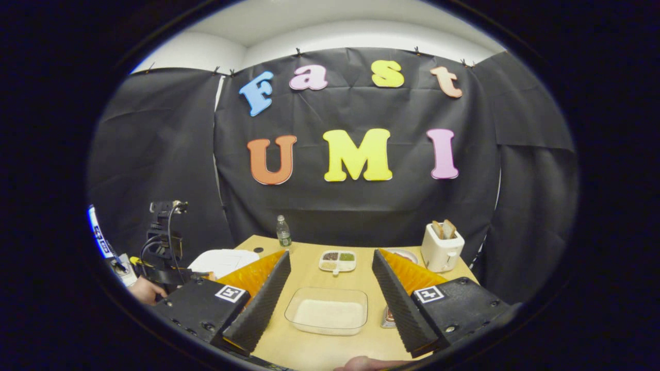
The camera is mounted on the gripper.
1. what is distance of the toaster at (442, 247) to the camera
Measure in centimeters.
Approx. 46.3 cm.
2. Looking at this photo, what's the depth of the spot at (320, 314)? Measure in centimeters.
Approx. 35.0 cm.
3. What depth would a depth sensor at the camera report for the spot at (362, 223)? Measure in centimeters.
Approx. 85.8 cm.
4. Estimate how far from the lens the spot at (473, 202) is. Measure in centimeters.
Approx. 71.3 cm.
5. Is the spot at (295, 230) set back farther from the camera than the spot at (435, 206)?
Yes.
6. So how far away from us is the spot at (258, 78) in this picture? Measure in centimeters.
Approx. 77.5 cm.
